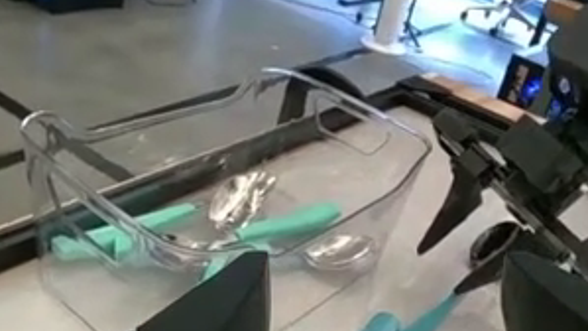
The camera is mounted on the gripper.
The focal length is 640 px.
Find out if the spot at pixel x=101, y=38 is farther than 500 centimetres from the camera
No.
Under 200 centimetres from the camera, the spot at pixel x=16, y=66?
No.
Let me know how far beyond the spot at pixel x=276, y=162 the spot at pixel x=138, y=101 sits along the viewing direction.
199 centimetres.
how far away is the spot at pixel x=248, y=115 from the camera in this shot
70 centimetres.
How far does the camera sit from the spot at pixel x=12, y=205?
187 centimetres.
Depth of the spot at pixel x=349, y=52 from the viewer?
370 centimetres.
